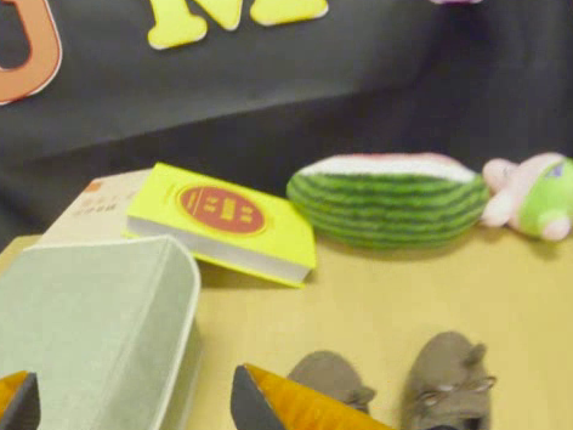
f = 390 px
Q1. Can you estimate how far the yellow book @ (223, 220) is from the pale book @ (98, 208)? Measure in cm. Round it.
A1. 22 cm

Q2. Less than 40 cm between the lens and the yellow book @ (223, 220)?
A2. Nope

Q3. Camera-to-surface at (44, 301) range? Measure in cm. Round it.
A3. 28 cm

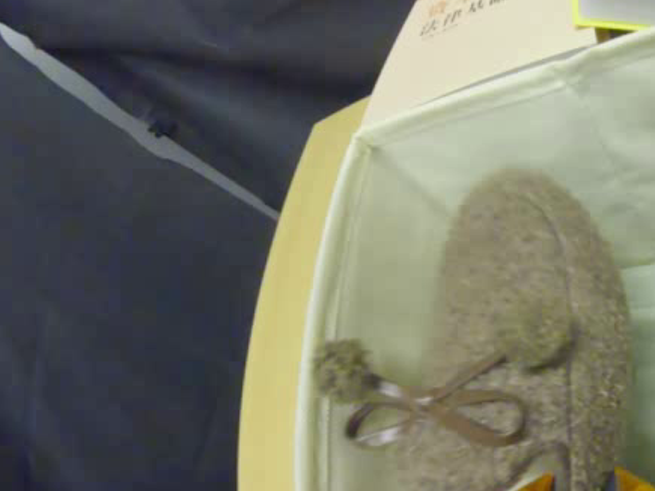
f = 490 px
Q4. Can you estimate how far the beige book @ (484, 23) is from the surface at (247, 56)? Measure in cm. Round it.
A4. 49 cm

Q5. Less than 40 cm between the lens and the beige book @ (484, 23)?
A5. Yep

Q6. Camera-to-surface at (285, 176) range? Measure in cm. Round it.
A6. 91 cm

